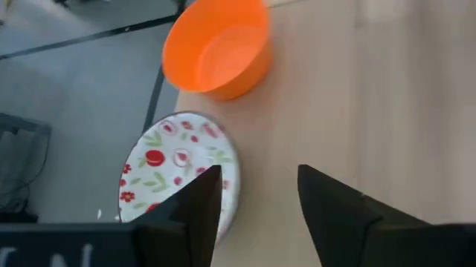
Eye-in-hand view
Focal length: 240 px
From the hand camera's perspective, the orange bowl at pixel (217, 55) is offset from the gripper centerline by 1.9 inches up.
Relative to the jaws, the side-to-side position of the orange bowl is 1.4 inches to the left.
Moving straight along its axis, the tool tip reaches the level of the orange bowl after 7.3 inches.
